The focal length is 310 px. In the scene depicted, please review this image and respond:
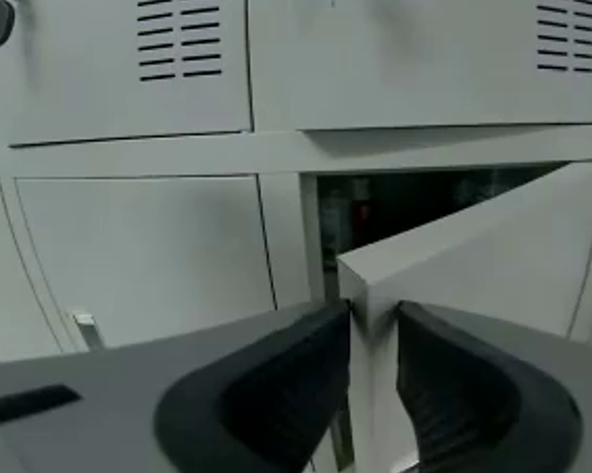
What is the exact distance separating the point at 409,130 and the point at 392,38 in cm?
6.2

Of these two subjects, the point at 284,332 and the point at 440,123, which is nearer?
the point at 284,332

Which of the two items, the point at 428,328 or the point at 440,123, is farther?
the point at 440,123

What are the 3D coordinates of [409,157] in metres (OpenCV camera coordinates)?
(0.077, -0.053, 0.200)

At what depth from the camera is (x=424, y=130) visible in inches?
7.40

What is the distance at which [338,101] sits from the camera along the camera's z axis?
181mm

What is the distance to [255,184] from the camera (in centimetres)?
23.0

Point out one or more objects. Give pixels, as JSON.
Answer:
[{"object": "open locker door", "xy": [501, 226]}]

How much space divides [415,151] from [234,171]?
0.13 m

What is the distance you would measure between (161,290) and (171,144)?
0.13 meters

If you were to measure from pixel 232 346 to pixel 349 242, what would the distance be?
1.301ft

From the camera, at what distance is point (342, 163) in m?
0.21

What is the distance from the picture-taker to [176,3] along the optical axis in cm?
18.2

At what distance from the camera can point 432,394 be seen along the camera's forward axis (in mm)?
94

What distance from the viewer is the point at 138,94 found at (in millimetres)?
216

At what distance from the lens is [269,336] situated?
9.3 centimetres

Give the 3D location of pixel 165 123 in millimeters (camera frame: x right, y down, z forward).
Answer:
(-99, -78, 222)

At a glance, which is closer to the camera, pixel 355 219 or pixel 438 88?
pixel 438 88
